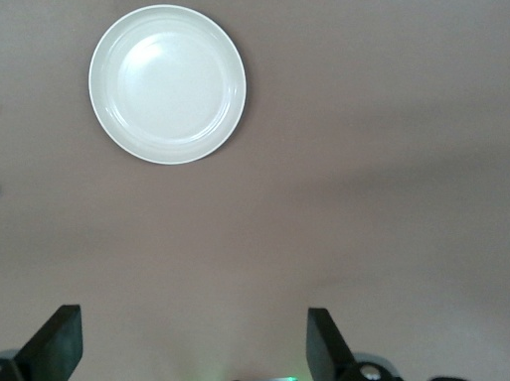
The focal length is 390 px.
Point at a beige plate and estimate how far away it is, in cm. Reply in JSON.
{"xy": [168, 84], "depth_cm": 50.2}
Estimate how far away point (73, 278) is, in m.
0.603
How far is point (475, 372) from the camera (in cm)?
64.8
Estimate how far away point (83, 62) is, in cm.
50.0
